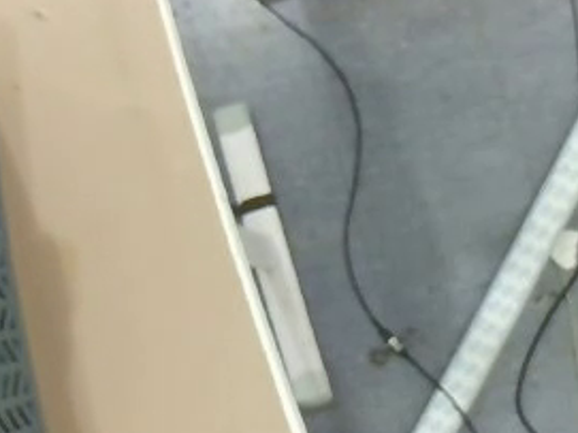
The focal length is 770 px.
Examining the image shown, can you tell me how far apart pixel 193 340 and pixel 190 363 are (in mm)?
12

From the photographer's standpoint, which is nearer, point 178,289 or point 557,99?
point 178,289

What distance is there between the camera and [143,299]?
408 millimetres

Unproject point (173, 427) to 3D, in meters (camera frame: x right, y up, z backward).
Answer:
(-0.063, -0.110, -0.400)

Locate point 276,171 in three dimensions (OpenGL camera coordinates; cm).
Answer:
(-2.3, 7.5, -130.5)

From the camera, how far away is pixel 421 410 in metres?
1.229

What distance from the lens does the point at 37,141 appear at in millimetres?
426

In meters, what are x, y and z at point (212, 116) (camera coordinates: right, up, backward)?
(-0.134, 0.172, -1.329)

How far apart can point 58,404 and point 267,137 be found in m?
0.936

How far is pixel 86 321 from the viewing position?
412 mm

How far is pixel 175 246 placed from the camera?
1.334 ft

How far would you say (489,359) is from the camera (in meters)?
1.209

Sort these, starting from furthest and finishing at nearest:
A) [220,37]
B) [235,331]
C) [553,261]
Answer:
[220,37] > [553,261] > [235,331]

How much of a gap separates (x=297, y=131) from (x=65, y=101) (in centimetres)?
89.4

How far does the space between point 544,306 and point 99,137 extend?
3.160ft

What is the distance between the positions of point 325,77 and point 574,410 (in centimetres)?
69.7

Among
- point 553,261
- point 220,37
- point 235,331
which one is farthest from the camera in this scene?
point 220,37

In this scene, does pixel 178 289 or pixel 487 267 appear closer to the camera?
pixel 178 289

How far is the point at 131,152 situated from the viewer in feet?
1.362

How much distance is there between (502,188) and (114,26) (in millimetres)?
930

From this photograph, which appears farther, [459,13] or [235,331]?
[459,13]

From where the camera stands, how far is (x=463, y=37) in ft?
4.159

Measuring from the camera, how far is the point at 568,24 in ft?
4.060
